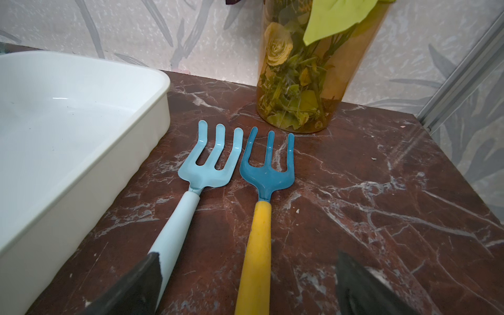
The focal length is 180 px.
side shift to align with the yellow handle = right by 4 millimetres
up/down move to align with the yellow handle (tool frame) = down by 56 millimetres
